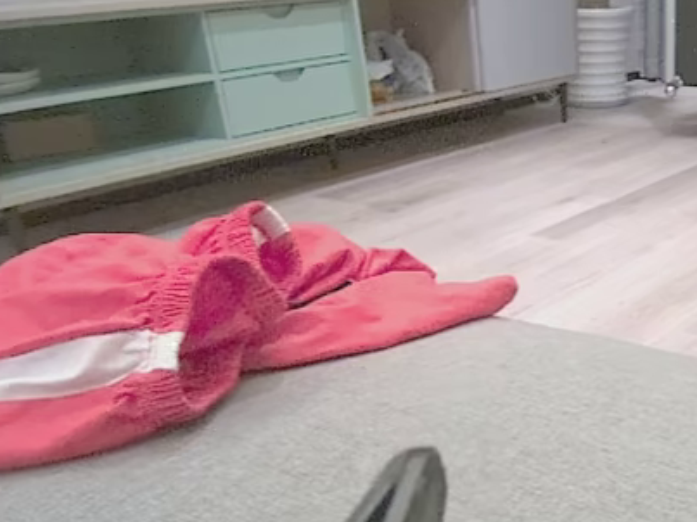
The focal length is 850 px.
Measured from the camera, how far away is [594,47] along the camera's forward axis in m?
3.287

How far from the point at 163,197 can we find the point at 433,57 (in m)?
0.999

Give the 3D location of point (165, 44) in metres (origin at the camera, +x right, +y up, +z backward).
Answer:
(-0.411, 0.506, -2.361)

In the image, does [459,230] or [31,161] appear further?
[31,161]

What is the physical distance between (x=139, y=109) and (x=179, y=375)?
2129mm

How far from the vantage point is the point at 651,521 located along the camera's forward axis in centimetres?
28.6

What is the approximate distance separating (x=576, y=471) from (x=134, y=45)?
2290 millimetres

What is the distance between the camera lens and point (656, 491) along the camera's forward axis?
0.995ft

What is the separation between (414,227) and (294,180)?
2.041ft

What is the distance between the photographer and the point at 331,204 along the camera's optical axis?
2.365m

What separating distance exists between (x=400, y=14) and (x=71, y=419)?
274.3 cm

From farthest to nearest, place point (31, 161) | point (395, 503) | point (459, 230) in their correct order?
point (31, 161) > point (459, 230) > point (395, 503)

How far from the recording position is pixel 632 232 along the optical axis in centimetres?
187.9

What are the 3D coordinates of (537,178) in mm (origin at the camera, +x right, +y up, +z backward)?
(520, 238, -2429)

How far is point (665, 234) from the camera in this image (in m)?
1.829

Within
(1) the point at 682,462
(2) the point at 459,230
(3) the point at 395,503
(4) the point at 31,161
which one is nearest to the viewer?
(3) the point at 395,503

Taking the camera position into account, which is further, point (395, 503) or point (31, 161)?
point (31, 161)

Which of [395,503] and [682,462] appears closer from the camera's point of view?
[395,503]

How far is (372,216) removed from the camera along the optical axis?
2.212 m

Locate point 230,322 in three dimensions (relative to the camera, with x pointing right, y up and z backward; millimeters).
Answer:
(-56, -32, -463)

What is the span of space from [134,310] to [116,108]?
6.916ft

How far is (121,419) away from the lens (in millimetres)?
416

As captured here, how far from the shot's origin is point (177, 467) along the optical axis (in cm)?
39.5
